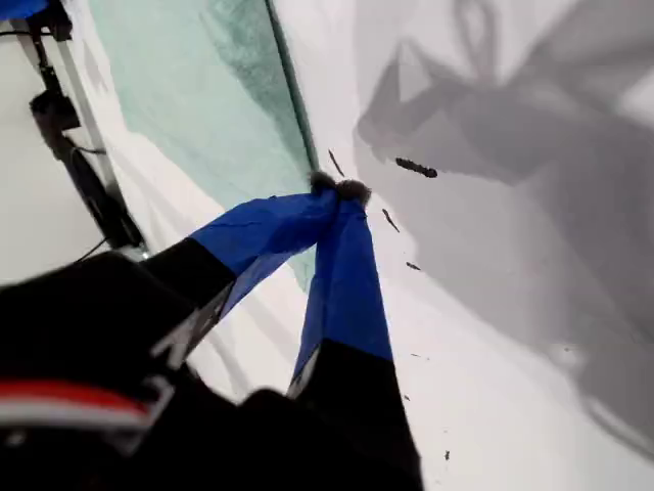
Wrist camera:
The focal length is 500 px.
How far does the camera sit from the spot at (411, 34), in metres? about 0.143 metres
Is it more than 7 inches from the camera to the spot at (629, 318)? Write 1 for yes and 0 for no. 0
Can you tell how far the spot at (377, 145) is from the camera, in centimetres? about 17.3 centimetres
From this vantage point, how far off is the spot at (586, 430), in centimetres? about 14.6 centimetres
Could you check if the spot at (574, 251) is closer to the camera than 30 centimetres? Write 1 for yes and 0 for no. 1
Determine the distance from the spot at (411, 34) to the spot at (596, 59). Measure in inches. about 2.1 inches
